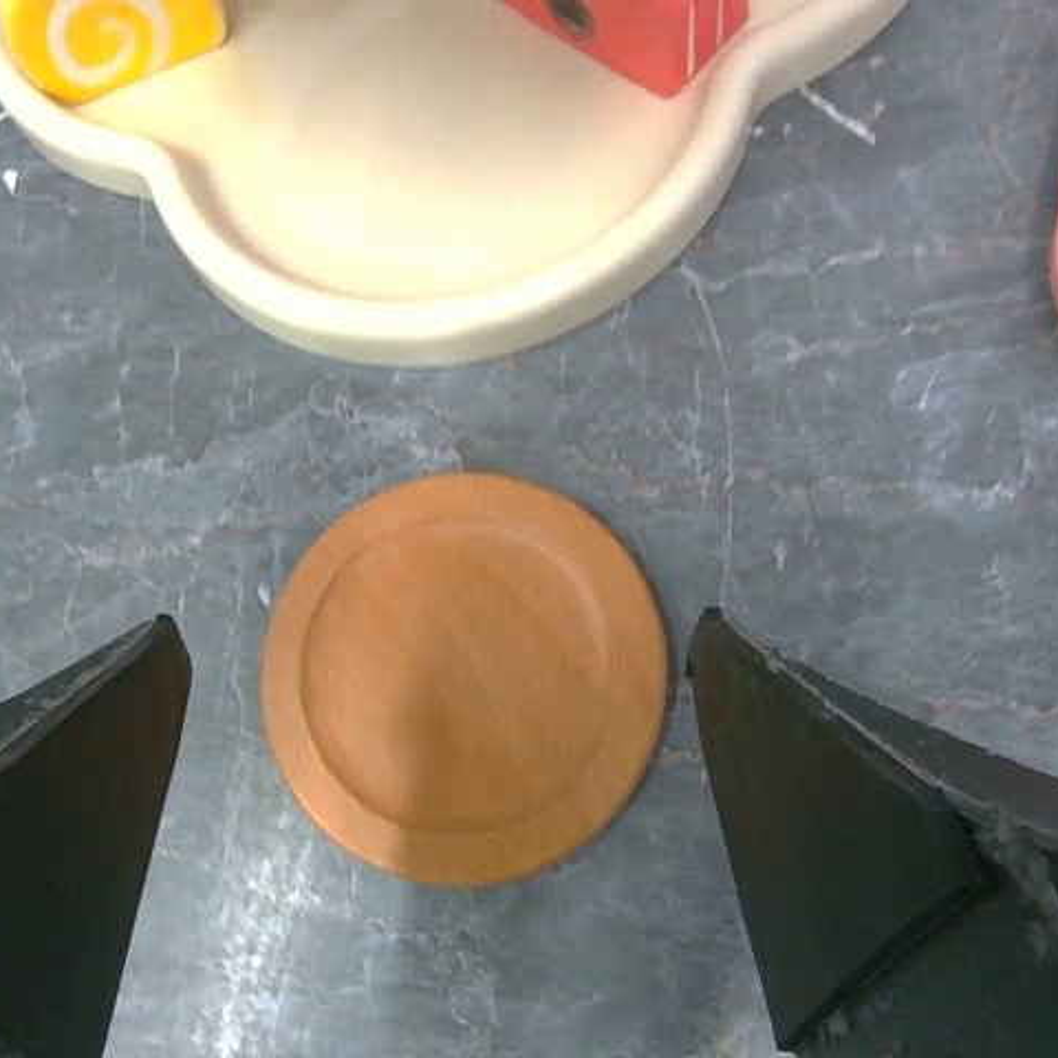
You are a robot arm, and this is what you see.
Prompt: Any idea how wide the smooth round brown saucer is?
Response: About 89 millimeters across.

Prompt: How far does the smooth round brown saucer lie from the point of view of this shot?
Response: Close to 208 millimeters.

